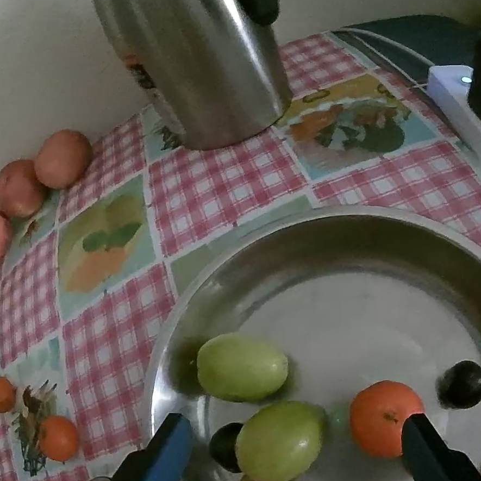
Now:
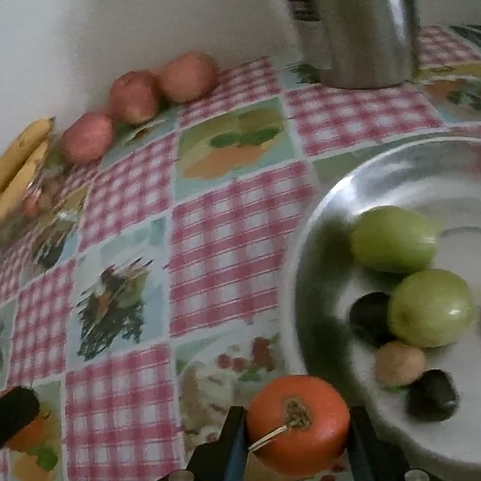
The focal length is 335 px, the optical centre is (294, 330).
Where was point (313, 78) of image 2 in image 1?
[175, 140]
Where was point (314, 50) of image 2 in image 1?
[165, 115]
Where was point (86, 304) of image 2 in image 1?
[18, 423]
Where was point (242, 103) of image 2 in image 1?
[109, 187]
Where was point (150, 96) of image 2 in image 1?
[30, 190]
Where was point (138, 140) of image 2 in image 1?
[29, 237]
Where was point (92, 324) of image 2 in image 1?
[27, 443]
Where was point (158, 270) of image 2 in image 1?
[62, 395]
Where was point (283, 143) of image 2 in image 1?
[143, 242]
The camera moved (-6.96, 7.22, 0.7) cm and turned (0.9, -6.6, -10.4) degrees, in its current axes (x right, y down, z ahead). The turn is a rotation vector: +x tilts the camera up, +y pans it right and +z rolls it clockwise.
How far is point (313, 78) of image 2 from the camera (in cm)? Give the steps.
In image 1: (175, 140)
Lens distortion: too large to triangulate
Depth ≈ 28.7 cm
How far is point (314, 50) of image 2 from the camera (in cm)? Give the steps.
In image 1: (165, 115)
Lens distortion: too large to triangulate
Depth ≈ 23.8 cm
